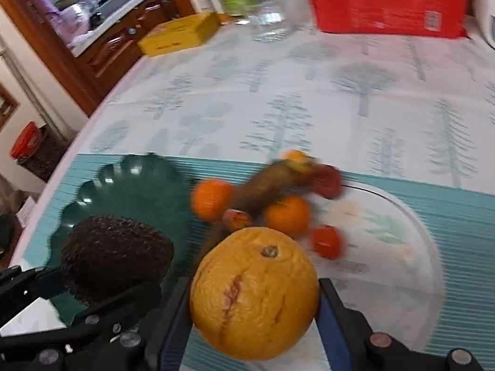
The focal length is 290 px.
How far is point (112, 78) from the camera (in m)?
1.294
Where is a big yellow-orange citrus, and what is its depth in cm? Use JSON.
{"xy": [254, 293], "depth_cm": 9.7}
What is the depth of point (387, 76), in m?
0.347
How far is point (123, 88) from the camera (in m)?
0.564
